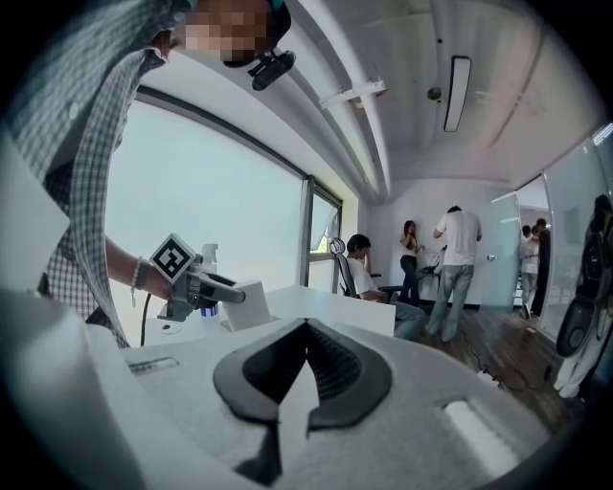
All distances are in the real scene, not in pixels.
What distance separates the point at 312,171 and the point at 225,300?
143.1 centimetres

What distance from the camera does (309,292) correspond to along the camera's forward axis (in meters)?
0.81

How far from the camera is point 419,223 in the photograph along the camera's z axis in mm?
2379

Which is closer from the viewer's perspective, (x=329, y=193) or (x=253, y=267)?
(x=253, y=267)

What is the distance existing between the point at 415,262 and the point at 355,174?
1.85 meters

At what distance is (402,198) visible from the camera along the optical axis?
2563 millimetres

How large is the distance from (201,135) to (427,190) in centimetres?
348.0

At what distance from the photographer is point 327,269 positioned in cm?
214.5

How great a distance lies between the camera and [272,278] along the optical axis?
1251 mm

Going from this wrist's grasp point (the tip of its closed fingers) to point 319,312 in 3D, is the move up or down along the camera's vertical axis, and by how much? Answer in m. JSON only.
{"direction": "down", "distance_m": 0.224}

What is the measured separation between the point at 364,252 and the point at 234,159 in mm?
1374

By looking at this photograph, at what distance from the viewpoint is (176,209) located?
0.62 m

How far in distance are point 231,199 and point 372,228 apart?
8.971ft

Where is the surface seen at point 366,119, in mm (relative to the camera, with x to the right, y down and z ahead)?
(856, -1839, 1634)

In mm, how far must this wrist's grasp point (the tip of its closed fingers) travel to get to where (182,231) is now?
898

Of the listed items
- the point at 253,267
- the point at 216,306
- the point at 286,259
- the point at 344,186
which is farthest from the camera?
the point at 344,186

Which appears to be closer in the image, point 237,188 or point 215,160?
point 215,160

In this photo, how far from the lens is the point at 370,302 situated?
26.05 inches

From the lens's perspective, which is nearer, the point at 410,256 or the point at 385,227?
the point at 410,256

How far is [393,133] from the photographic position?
6.832ft

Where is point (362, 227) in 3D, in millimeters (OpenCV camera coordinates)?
(954, -306, 2420)

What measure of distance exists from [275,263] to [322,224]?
1.10 meters

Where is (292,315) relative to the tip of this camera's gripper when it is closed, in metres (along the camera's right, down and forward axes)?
(-0.049, 0.211, 0.401)

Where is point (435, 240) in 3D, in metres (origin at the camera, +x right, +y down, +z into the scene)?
(2.384, -0.078, 2.192)

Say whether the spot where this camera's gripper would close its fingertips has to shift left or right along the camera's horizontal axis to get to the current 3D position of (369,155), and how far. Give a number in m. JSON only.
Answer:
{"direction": "right", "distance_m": 0.665}

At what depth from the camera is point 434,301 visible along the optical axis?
2108 mm

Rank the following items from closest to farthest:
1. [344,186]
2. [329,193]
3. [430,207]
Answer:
1. [344,186]
2. [329,193]
3. [430,207]
